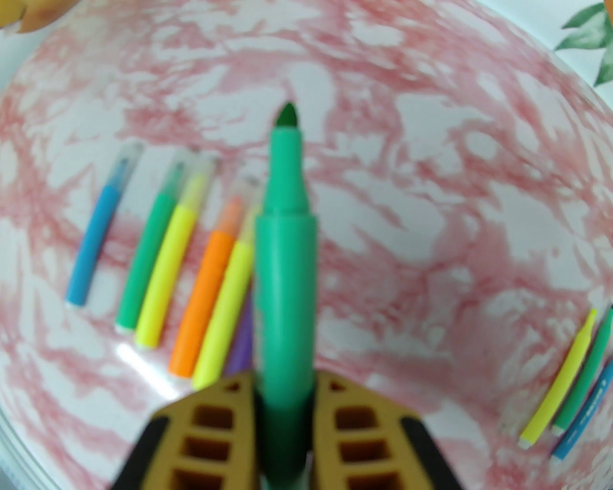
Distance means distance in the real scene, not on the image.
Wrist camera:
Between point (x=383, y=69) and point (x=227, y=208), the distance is 16.6 cm.
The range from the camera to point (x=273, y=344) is 7.7 cm.
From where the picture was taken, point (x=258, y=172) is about 21.0 cm away.
